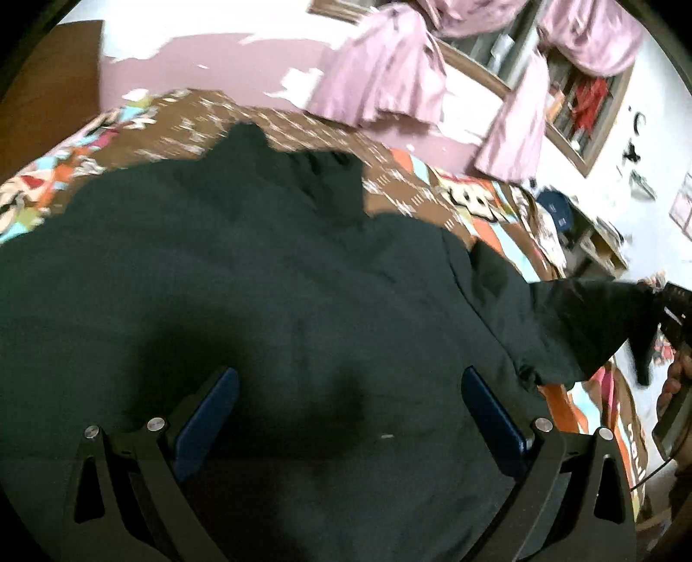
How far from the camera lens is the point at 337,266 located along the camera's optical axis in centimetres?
25.9

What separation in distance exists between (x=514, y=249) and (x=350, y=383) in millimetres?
746

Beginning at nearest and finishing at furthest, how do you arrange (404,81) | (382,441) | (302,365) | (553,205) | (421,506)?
(421,506) → (382,441) → (302,365) → (404,81) → (553,205)

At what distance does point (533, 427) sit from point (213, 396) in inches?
4.41

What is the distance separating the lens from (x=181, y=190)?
21.2 cm

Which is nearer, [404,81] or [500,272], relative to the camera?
[500,272]

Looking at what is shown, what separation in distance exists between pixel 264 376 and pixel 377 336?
9.4cm

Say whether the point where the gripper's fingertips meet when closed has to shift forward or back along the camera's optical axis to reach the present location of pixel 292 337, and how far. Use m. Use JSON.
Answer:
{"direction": "forward", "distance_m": 0.062}

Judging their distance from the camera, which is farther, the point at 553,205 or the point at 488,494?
the point at 553,205

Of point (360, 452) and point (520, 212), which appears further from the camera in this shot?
point (520, 212)

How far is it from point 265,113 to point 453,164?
0.81 m

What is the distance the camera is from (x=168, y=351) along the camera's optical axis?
5.31 inches

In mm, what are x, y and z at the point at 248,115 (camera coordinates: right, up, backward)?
(-283, 509, -602)

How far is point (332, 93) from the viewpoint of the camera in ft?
2.39

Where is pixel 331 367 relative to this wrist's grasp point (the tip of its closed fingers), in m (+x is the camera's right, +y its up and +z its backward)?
(-0.011, -0.019, -0.052)

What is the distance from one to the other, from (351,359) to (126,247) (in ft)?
0.65

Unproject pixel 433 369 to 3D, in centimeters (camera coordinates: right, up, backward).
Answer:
(6.6, -6.0, -19.0)

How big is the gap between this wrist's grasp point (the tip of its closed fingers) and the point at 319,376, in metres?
0.05

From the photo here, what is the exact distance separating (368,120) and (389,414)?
0.90 metres

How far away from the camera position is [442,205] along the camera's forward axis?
42.2 centimetres

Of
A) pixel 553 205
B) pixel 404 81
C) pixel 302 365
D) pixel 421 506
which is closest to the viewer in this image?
pixel 421 506

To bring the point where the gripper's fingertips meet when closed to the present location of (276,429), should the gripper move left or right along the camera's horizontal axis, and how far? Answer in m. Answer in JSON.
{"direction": "left", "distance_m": 0.042}

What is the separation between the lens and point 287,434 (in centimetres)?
13.8

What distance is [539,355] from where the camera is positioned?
226mm

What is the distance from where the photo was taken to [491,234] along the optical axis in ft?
2.30

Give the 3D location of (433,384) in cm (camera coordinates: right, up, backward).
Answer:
(6.3, -6.8, -18.0)

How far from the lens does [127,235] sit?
0.510ft
